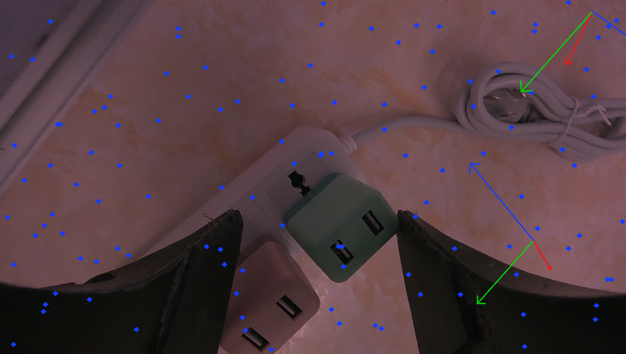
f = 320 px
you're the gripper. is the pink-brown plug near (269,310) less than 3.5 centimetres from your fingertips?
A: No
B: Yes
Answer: A: No
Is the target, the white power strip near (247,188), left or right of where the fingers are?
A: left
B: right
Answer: A: left
